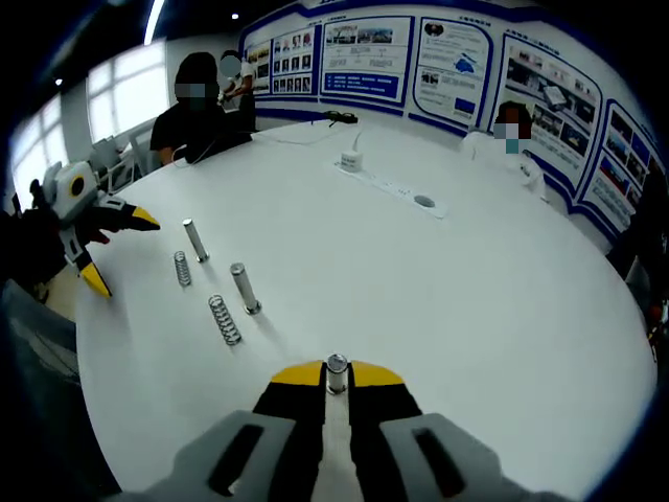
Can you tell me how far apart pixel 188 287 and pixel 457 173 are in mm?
652

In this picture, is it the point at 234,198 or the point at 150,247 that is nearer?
the point at 150,247

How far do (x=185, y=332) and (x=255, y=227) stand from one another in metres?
0.166

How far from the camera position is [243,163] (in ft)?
1.508

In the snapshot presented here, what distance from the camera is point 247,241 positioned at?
0.264 meters

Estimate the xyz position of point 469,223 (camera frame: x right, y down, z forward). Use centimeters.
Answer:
(23.0, -6.1, 33.5)

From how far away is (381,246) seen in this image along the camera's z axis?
27.1cm

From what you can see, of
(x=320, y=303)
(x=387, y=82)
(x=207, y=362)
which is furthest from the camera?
(x=387, y=82)

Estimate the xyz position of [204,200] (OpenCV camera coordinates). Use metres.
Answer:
(-0.243, -0.105, 0.336)

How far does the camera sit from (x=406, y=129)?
1.880m

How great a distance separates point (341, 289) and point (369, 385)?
14.4cm

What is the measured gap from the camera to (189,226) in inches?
7.73

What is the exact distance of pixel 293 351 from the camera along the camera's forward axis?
17.0 centimetres

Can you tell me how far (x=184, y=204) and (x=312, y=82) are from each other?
2.941m

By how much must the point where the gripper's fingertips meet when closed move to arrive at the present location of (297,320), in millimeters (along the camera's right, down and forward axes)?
(-41, -5, 66)

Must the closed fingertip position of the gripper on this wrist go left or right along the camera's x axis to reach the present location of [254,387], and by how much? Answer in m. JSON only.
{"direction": "left", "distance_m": 0.071}

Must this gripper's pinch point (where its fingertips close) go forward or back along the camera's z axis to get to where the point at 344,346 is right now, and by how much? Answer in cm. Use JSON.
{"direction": "forward", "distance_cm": 5.2}

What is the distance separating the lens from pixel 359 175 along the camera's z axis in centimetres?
42.3

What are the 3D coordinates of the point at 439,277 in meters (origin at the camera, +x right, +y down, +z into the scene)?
(0.118, 0.023, 0.239)

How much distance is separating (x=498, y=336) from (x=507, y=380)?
2.07 inches

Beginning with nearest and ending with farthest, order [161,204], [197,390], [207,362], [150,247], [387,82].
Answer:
[197,390]
[207,362]
[150,247]
[161,204]
[387,82]

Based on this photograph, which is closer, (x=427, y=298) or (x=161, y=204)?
(x=427, y=298)

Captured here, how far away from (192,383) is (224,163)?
506mm

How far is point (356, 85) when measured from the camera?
1890mm

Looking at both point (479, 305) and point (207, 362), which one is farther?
point (479, 305)

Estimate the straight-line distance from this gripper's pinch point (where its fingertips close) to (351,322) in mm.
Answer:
69

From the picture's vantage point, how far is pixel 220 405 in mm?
127
